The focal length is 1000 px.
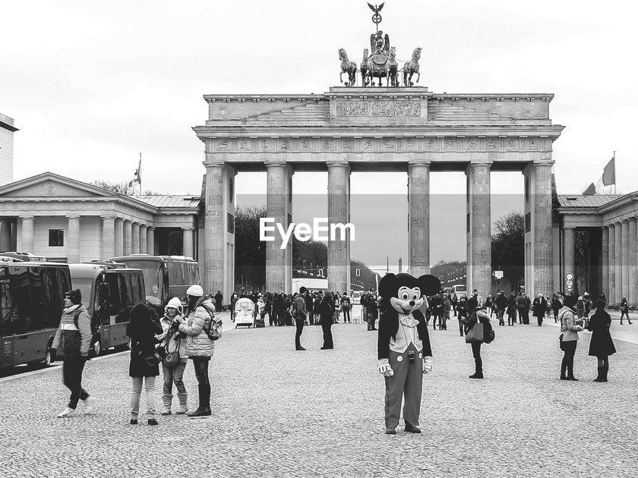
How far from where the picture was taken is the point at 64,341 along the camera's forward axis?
16.1m

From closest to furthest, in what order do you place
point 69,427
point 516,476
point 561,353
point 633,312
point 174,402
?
point 516,476 → point 69,427 → point 174,402 → point 561,353 → point 633,312

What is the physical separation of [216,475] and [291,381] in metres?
10.9

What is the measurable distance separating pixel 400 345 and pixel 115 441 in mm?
3834

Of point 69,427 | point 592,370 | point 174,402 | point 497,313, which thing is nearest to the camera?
point 69,427

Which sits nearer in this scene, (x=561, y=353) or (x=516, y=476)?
(x=516, y=476)

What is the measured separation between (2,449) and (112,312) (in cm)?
2175

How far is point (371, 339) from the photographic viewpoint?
38.7m

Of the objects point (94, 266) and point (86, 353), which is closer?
point (86, 353)

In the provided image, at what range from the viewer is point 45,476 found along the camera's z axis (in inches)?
410

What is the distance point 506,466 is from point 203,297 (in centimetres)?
664

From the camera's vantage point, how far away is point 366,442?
12.4 m

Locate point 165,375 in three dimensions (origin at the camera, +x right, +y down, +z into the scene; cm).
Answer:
(-238, 214, 1581)

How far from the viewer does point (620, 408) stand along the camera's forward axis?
15.9 meters

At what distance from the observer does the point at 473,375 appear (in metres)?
21.7

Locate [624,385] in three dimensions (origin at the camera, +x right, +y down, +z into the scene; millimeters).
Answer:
(6101, 2939, 19699)

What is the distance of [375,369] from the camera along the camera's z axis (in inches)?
948

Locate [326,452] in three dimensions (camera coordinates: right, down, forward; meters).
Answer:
(0.09, 2.48, 11.65)

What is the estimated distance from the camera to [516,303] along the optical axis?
55670 mm

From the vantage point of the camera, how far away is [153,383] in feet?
48.3

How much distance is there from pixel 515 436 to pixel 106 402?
312 inches

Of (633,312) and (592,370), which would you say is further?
(633,312)

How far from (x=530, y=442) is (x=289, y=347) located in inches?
882
